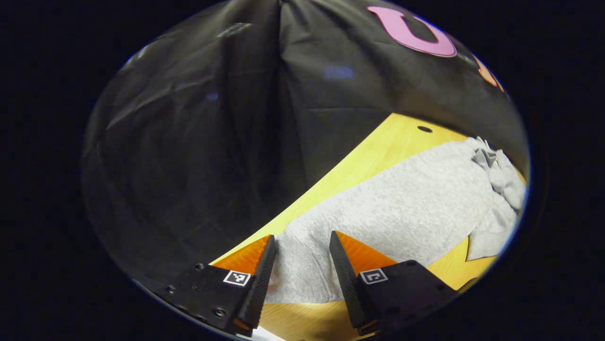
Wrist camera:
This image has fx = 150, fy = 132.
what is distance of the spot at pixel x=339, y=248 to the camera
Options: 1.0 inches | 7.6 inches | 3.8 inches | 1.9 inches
3.8 inches

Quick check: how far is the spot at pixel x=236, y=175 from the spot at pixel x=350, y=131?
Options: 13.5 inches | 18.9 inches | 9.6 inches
18.9 inches

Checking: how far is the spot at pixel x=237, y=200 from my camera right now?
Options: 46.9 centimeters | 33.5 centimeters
46.9 centimeters

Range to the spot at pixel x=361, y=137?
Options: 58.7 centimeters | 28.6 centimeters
58.7 centimeters

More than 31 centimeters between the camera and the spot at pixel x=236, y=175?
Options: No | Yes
Yes

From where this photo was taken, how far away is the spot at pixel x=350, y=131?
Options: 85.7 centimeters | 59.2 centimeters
59.2 centimeters

